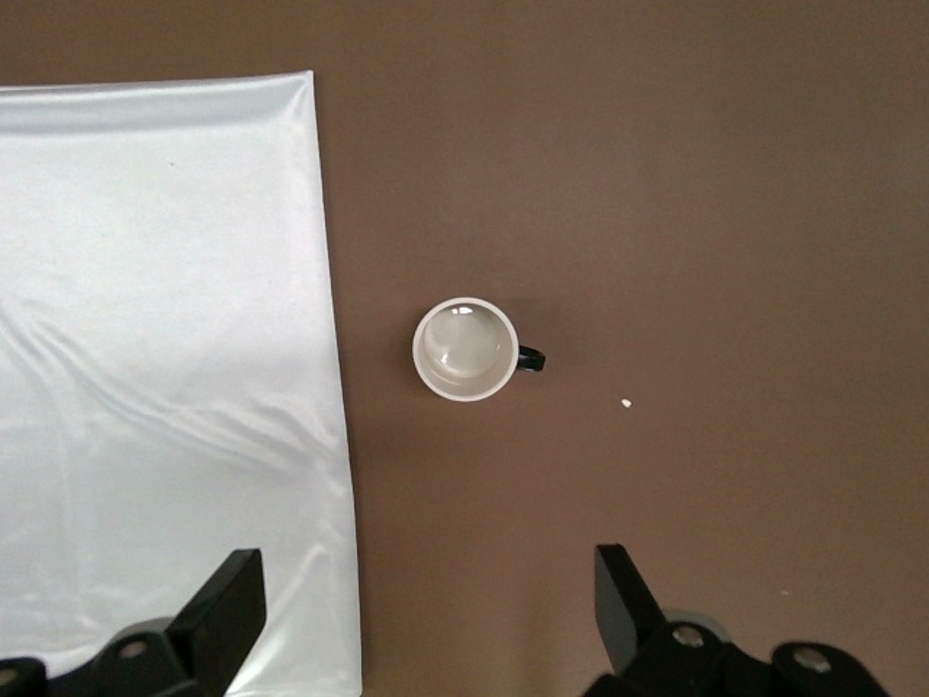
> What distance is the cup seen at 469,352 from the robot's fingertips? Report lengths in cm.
The cup seen at 469,352 is 43.0 cm away.
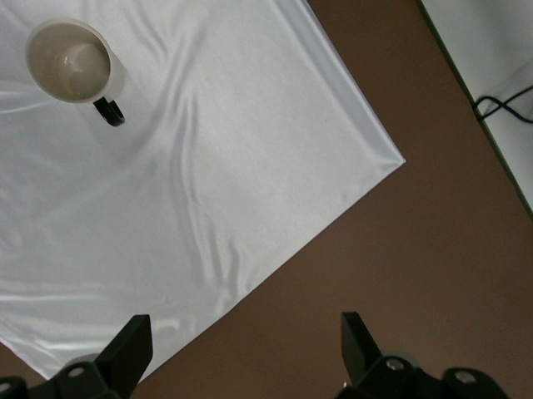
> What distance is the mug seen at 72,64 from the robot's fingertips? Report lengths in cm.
The mug seen at 72,64 is 45.0 cm away.
